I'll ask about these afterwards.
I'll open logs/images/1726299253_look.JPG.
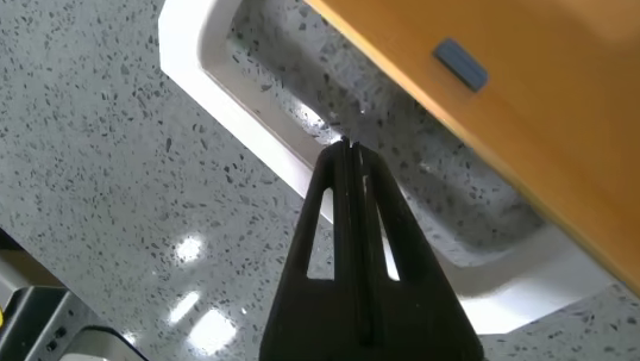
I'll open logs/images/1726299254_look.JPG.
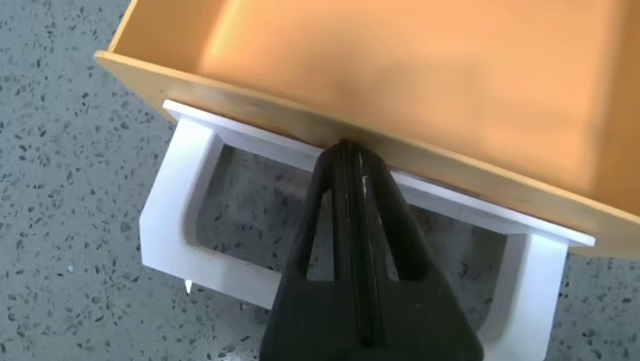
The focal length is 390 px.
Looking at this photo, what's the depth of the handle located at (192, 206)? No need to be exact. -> About 14 centimeters
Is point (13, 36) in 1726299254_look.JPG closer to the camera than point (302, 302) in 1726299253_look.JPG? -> No
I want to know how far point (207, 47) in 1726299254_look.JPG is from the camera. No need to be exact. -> About 17 centimeters
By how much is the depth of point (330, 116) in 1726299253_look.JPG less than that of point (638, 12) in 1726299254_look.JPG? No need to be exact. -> 2 centimeters
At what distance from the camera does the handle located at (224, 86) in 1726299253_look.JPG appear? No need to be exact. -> About 13 centimeters
